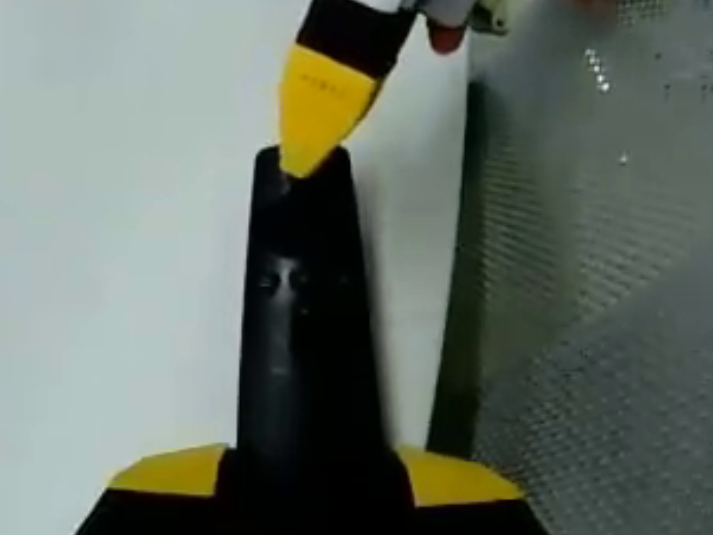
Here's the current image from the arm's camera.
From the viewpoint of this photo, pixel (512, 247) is 186 mm away.
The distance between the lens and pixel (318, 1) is 117 mm.
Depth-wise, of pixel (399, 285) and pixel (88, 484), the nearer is pixel (88, 484).
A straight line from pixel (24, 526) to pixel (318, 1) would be 171 mm long.
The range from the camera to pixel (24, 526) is 108 mm.
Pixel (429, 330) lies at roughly 161 mm from the camera.
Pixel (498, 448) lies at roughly 145 mm from the camera.
